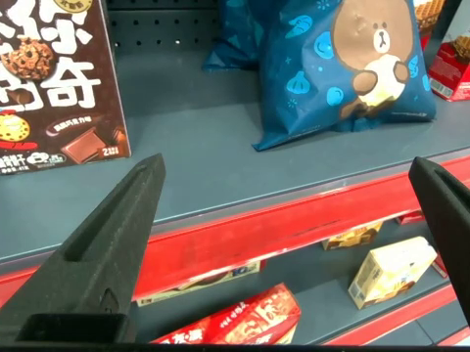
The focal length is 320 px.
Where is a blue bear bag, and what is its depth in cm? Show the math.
Position in the image: (348, 67)
Edge pixels: (260, 78), (421, 49)
Apparent size = √((421 − 260)² + (78 − 49)²) = 164 px
True size ≈ 14.6 cm
Depth = focal length × true size / apparent size = 320 × 14.6 / 164 = 28.5 cm
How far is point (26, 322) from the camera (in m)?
0.060
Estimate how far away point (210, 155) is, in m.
0.266
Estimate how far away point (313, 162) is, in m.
0.268
